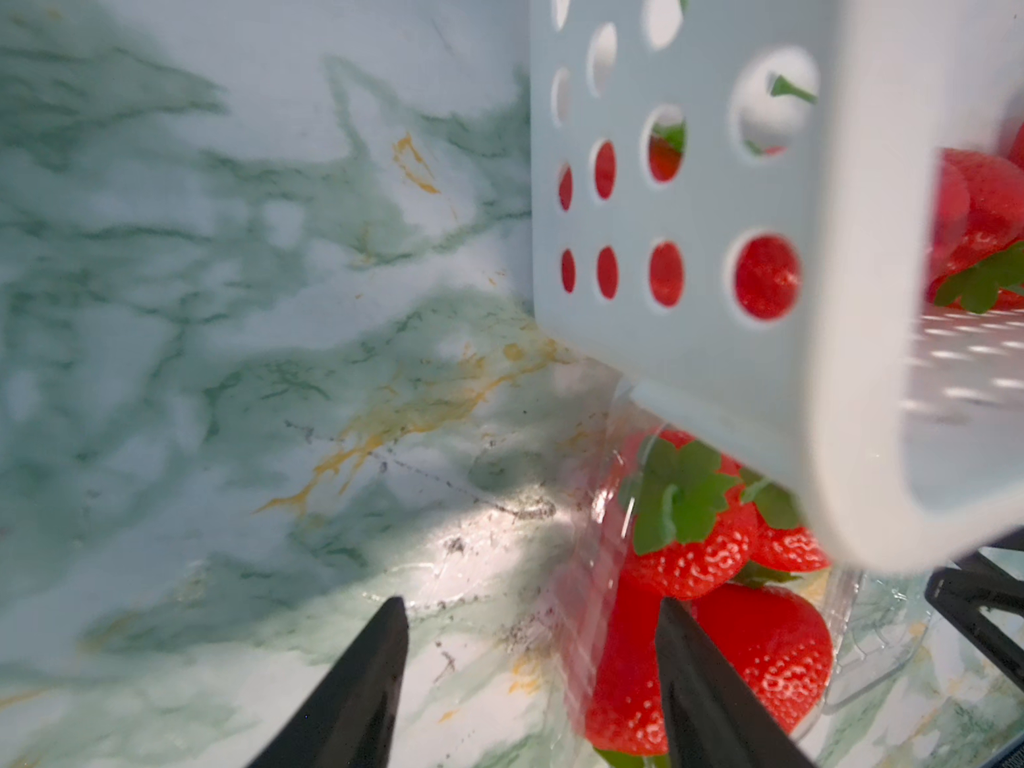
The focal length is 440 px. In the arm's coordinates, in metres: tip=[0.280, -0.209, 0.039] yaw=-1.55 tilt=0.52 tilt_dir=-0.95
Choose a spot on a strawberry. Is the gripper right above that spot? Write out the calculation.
Strawberry: pixel (763, 627)
Where the gripper would land: (479, 556)
Gap right in the image ≈ 0.074 m
Gap up in the image ≈ -0.024 m
Image right, in the arm's axes = (cos(yaw), sin(yaw)) = (cos(-1.55), sin(-1.55)) = (0.021, -1.000)
Image up, in the arm's axes = (-sin(yaw), cos(yaw)) = (1.000, 0.021)
Move = gap right · image right + gap up · image up = 0.074 · (0.021, -1.000) + (-0.024) · (1.000, 0.021) = (-0.022, -0.075) m
New position = tip + move = (0.280, -0.209) + (-0.022, -0.075) = (0.258, -0.284) m
Length of the move = √((-0.022)² + (-0.075)²) = 0.078 m
Lined up (within 0.02 m)? 0.078 ≥ 0.02, so no
